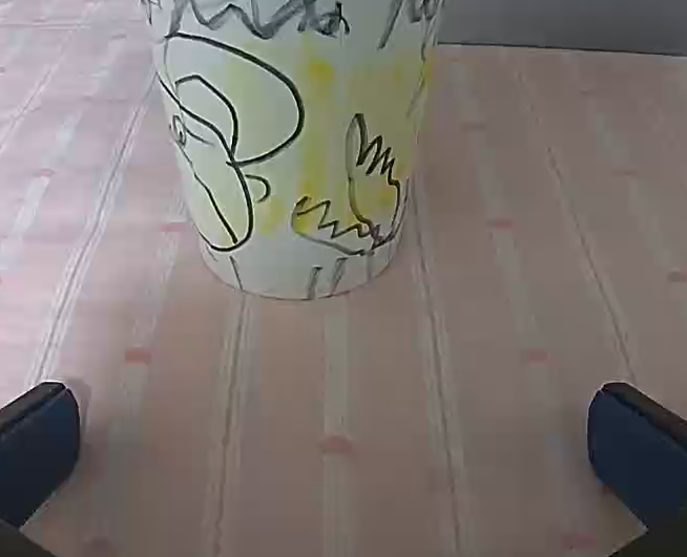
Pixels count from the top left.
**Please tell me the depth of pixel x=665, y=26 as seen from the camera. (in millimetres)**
about 286 millimetres

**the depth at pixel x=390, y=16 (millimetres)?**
about 143 millimetres

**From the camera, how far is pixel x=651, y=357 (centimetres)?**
about 17.4 centimetres

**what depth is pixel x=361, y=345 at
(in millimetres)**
about 178 millimetres

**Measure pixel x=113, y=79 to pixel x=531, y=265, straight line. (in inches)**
about 6.7 inches

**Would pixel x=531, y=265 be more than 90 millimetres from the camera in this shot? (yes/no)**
yes

